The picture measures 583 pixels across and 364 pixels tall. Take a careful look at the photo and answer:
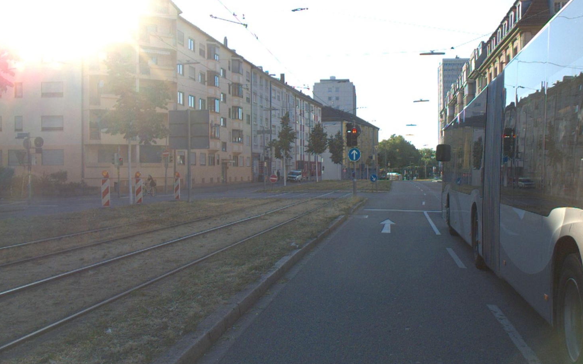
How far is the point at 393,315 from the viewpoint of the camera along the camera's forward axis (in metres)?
6.89

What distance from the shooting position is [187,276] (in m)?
9.23

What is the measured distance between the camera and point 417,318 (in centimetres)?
677

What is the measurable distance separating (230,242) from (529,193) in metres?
8.33

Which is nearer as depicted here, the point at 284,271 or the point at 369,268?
the point at 284,271

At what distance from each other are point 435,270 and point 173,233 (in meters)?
8.05

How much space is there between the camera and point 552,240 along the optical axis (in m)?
5.41

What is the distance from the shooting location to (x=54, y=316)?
6910mm

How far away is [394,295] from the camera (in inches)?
313

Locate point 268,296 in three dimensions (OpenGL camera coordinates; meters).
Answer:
(-0.28, -1.32, -7.86)

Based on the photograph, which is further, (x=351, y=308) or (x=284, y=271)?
(x=284, y=271)

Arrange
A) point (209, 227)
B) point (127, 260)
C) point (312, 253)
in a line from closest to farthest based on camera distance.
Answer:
point (127, 260) < point (312, 253) < point (209, 227)

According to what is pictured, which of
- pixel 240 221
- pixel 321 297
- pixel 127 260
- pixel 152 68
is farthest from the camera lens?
pixel 152 68

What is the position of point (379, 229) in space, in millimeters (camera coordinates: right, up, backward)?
(2393, -1220, -17444)

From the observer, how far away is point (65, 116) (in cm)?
5634

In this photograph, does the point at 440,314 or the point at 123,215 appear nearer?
the point at 440,314

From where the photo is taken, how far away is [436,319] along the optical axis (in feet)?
22.1

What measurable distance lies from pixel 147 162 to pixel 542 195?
54.0 meters

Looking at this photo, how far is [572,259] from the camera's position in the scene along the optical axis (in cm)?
499

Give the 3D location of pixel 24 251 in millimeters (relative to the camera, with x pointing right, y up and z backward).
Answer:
(-5179, -1288, -12900)

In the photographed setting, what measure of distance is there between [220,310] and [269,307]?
0.89 meters

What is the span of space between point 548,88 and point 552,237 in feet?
4.20

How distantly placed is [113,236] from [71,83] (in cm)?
4425
